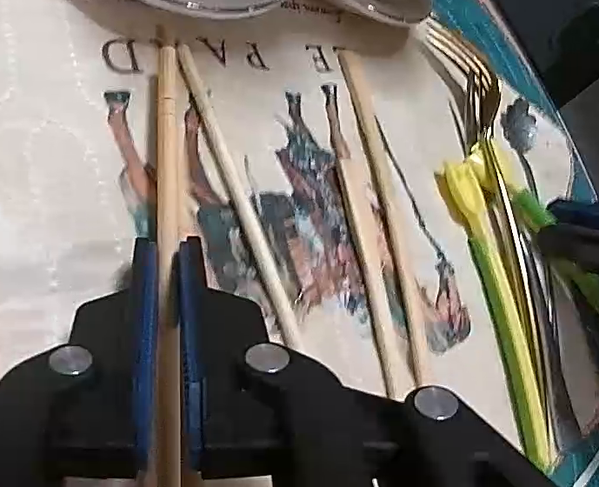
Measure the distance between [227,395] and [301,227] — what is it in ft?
0.285

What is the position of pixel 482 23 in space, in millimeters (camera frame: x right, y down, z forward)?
(124, -131, 310)

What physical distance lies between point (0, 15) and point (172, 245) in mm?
85

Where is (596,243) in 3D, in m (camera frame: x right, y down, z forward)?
(0.135, 0.007, 0.215)

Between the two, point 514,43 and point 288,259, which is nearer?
point 288,259

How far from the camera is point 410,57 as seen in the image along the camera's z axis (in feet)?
0.801

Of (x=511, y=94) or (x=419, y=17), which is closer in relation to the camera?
(x=419, y=17)

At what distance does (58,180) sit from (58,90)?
0.092 ft

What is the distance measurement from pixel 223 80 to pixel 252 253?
60mm

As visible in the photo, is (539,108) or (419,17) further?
(539,108)

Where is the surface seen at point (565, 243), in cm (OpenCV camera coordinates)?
(12.3, 0.6, 22.6)

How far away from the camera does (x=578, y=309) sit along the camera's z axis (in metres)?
0.251

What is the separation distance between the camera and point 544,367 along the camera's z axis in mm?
216

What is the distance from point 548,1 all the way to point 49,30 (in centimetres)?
56.3

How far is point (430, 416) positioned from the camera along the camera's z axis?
79 mm

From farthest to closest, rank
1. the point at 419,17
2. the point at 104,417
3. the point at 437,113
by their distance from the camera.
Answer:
the point at 437,113
the point at 419,17
the point at 104,417

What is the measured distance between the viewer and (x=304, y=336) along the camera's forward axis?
0.499ft

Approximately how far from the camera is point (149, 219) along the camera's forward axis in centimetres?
13.8

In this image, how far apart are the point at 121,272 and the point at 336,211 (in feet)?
0.252

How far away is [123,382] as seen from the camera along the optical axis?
0.267ft

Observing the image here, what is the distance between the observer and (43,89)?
130 mm

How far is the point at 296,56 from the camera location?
7.75 inches

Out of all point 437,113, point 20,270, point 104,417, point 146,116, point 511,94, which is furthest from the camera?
point 511,94
